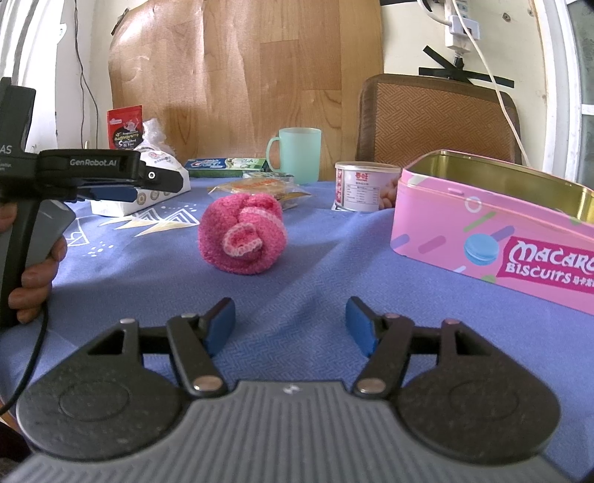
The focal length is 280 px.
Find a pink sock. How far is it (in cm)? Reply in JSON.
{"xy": [242, 233], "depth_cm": 17.4}
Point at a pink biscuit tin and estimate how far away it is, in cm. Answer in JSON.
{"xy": [504, 223], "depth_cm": 15.2}
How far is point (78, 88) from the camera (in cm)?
60.9
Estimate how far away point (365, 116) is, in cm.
49.4
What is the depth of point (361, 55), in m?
0.46
